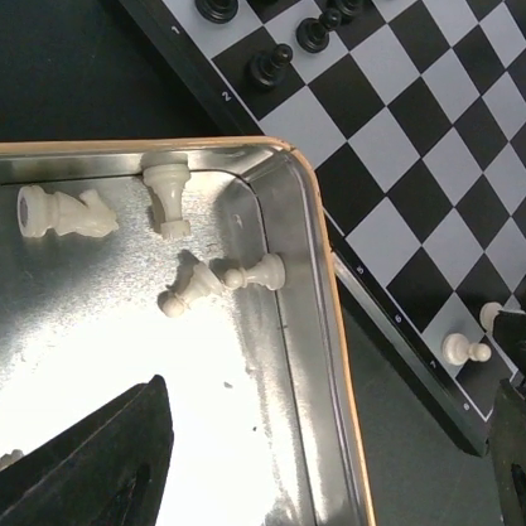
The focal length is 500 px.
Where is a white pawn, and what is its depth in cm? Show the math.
Pixel: (268, 274)
Endpoints: (227, 271), (284, 271)
Size in the image = 284 - 227 = 57 px
Real size ≈ 2.3 cm
Depth = focal length × real size / size in the image = 500 × 2.3 / 57 = 20.2 cm
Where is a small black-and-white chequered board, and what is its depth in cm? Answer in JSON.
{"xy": [467, 133], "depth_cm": 27.4}
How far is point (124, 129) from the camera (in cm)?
19.7
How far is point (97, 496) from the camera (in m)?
0.07
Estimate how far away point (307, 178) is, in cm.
17.5
